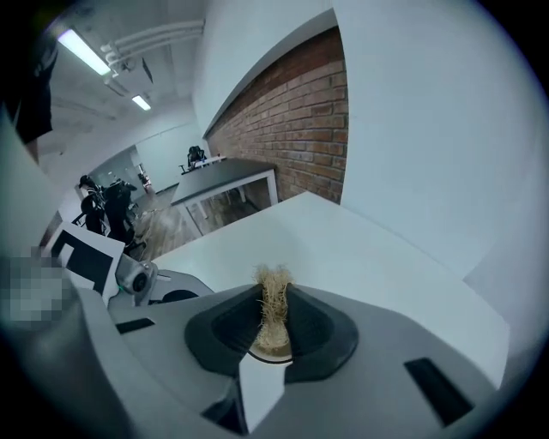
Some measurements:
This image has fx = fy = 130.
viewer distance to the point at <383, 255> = 8.8 inches
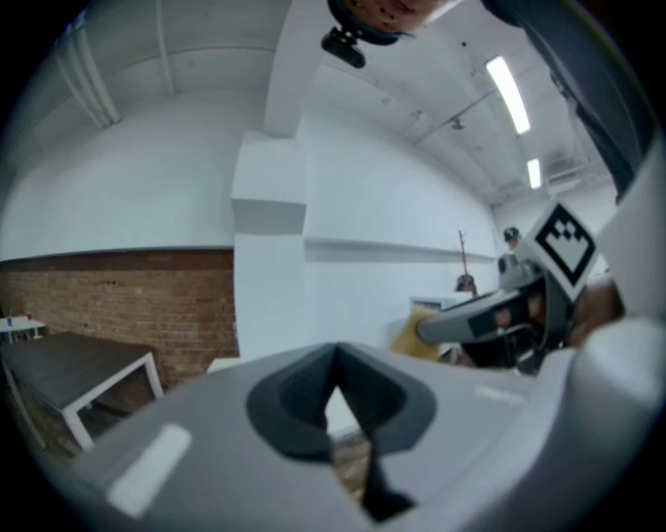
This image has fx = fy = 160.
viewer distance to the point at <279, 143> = 32.5 inches
